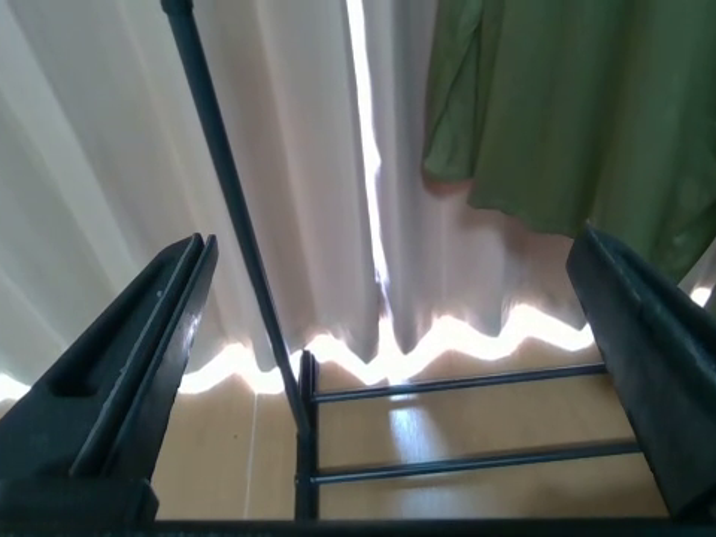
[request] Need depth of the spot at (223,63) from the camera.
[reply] 64.5 centimeters
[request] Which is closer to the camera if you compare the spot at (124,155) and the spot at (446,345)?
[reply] the spot at (124,155)
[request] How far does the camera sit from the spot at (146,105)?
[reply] 68.7 centimeters
